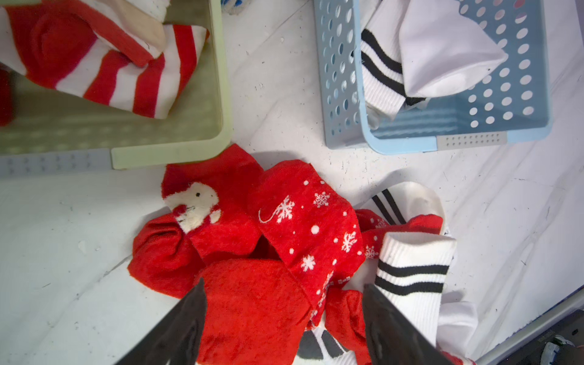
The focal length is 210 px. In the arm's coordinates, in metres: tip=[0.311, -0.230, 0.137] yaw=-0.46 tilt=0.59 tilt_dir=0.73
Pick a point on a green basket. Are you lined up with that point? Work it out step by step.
Green basket: pixel (220, 94)
Spot straight below the gripper: (262, 247)
Gap right in the image ≈ -0.034 m
Gap up in the image ≈ 0.100 m
Image right, in the arm's axes = (cos(yaw), sin(yaw)) = (cos(-0.46), sin(-0.46)) = (0.896, -0.444)
Image up, in the arm's axes = (-sin(yaw), cos(yaw)) = (0.444, 0.896)
Move = gap right × image right + gap up × image up = -0.034 × (0.896, -0.444) + 0.100 × (0.444, 0.896) = (0.014, 0.105) m
Target = tip + move = (0.311, -0.230) + (0.014, 0.105) = (0.325, -0.125) m
Length of the move = √(0.014² + 0.105²) = 0.106 m
Lined up (within 0.02 m)? 0.106 ≥ 0.02, so no
